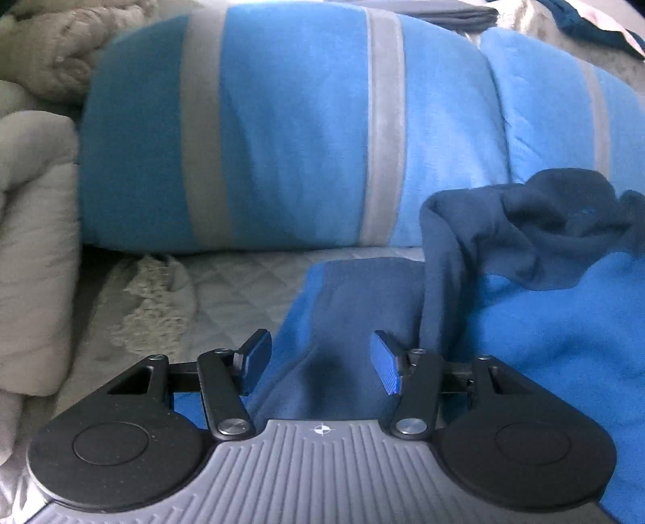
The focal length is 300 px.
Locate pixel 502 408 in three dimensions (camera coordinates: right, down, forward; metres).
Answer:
(0.046, 0.036, 0.060)

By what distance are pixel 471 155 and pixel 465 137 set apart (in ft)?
0.076

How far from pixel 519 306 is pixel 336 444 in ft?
0.720

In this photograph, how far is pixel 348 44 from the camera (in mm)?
264

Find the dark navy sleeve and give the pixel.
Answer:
[323,323]

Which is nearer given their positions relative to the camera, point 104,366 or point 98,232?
point 104,366

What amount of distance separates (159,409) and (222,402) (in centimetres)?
1.7

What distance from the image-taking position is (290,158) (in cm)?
29.6

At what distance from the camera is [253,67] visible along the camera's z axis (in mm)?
258

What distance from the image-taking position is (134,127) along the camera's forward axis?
0.254m

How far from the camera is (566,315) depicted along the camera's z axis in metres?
0.179

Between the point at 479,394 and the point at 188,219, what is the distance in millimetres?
315

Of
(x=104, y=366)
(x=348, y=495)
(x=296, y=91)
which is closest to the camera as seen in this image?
(x=348, y=495)

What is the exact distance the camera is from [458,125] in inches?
11.75

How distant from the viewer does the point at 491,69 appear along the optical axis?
1.012ft

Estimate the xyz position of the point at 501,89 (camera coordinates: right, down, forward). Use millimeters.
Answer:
(252, -250, 308)

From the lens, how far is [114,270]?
305mm

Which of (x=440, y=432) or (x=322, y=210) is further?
(x=322, y=210)
